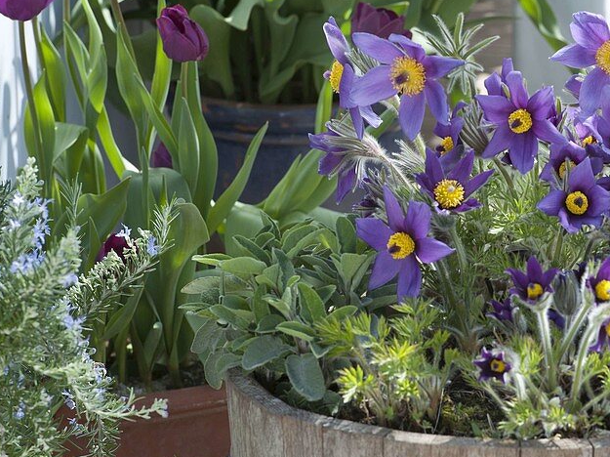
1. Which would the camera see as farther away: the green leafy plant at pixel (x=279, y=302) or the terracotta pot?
The terracotta pot
